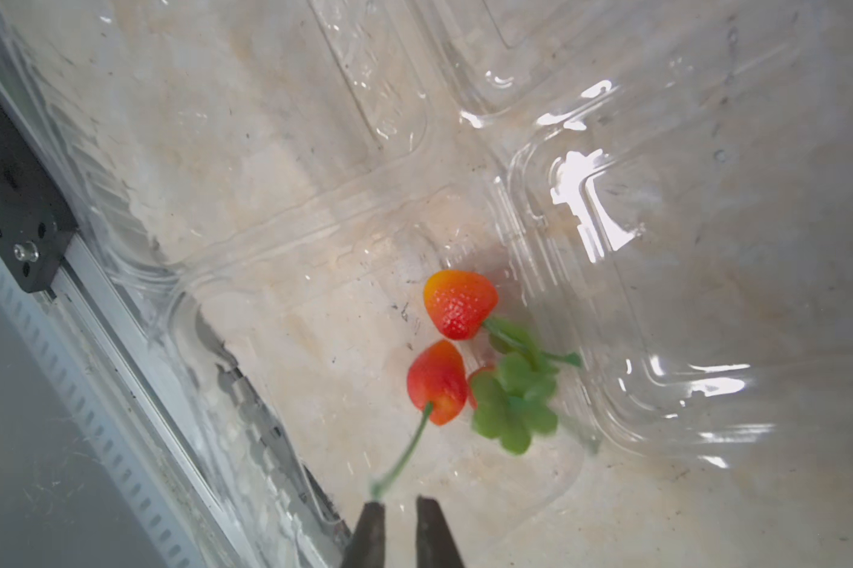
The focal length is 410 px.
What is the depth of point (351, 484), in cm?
19.3
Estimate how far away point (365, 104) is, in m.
0.151
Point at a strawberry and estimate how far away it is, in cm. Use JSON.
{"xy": [460, 294], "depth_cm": 13.2}
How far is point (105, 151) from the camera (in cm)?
21.4
